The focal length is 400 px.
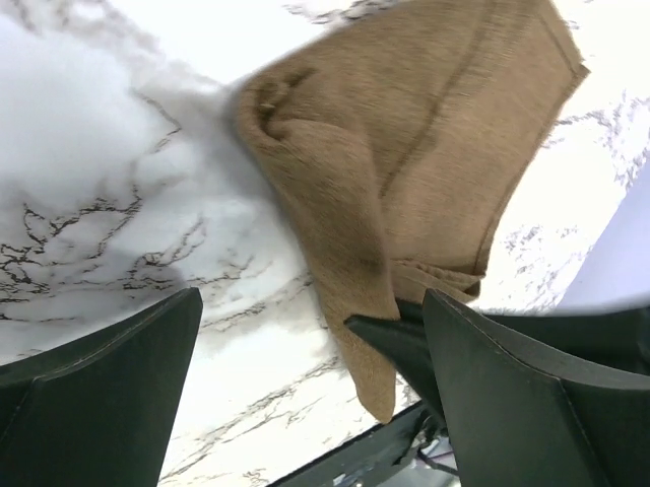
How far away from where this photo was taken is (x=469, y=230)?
288mm

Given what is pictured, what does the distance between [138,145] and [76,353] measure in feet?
0.206

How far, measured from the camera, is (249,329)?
0.192 metres

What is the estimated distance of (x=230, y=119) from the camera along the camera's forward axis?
5.25 inches

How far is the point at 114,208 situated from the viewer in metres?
0.123

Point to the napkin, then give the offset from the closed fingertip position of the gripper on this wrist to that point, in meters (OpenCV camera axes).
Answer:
(427, 142), offset (0.057, -0.073, 0.054)

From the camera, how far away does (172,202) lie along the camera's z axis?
0.441 feet

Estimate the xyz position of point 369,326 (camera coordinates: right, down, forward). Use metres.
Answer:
(0.020, 0.038, 0.196)

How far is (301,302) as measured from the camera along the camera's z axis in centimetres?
20.8

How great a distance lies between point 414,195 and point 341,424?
0.207 metres

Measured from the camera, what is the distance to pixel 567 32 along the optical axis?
24.0 cm

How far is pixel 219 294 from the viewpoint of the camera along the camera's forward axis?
169mm

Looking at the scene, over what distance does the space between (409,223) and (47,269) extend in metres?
0.175

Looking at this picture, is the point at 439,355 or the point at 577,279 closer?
the point at 439,355

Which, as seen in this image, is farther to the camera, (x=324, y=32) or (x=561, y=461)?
(x=324, y=32)

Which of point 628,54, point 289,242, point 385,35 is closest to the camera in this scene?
point 385,35

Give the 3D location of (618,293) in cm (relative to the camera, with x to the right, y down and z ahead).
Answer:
(47.0, 7.3, 63.7)

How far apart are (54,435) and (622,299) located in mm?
771
